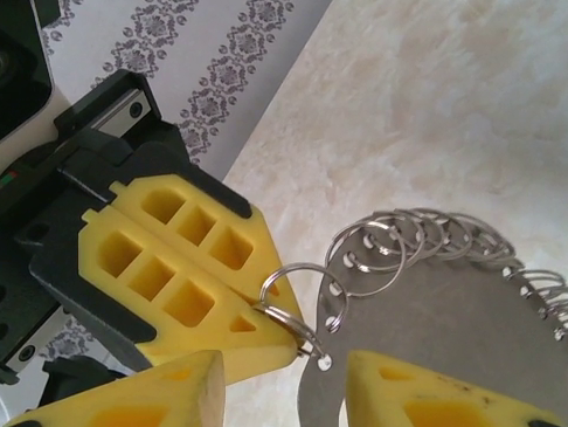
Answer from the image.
Assess if the spot at pixel (23, 19) is at a larger distance from the camera than the spot at pixel (505, 49). Return a boolean.
=> false
Identify the one closer to the camera: the spot at pixel (103, 41) or the spot at pixel (463, 384).
=> The spot at pixel (463, 384) is closest.
How much is the distance from the spot at pixel (99, 383) to the spot at pixel (505, 49)? A rough figure will do.
=> roughly 49 centimetres
Which is the far one, the spot at pixel (351, 377) or the spot at pixel (99, 383)?
=> Looks like the spot at pixel (99, 383).
